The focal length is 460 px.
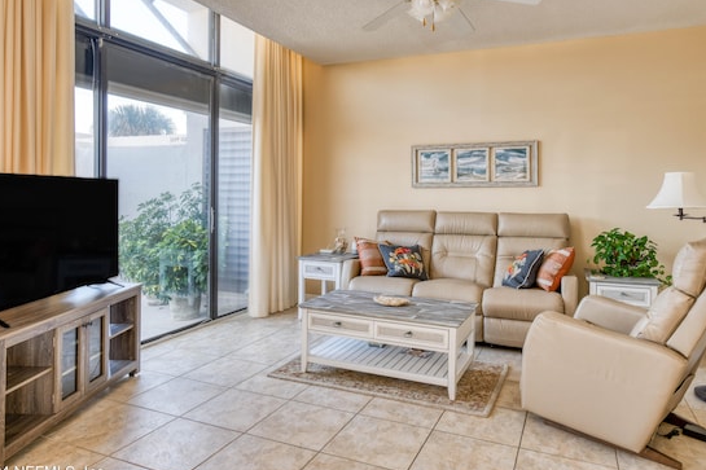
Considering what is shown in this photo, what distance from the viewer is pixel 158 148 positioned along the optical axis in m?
3.96

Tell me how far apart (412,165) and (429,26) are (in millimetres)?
1467

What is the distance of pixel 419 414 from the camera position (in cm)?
267

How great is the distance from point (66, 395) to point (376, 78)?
13.3 feet

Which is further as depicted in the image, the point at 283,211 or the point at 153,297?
the point at 283,211

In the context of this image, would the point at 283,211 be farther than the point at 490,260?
Yes

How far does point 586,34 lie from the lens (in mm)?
4055

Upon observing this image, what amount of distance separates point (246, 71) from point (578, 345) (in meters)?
4.07

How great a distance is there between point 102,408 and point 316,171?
3.40m

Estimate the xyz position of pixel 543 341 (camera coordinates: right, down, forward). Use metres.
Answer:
(0.98, 0.54, 2.34)

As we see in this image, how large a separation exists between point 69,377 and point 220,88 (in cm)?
294

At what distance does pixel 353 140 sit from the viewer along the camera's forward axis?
532 cm

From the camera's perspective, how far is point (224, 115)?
4689 millimetres

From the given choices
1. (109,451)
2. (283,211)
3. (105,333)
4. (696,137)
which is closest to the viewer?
(109,451)

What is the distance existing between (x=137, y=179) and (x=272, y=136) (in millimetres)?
1506

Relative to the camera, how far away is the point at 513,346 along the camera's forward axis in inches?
146

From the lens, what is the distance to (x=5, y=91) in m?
2.66

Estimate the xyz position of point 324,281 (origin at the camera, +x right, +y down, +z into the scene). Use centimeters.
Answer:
(-29, 47, 478)

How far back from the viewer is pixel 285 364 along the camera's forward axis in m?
3.47

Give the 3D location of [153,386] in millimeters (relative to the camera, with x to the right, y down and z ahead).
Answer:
(-1281, 974, 3087)

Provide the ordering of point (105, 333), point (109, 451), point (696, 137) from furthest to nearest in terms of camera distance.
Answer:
point (696, 137), point (105, 333), point (109, 451)

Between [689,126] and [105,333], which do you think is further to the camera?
[689,126]

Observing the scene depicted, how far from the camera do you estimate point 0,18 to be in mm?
2616
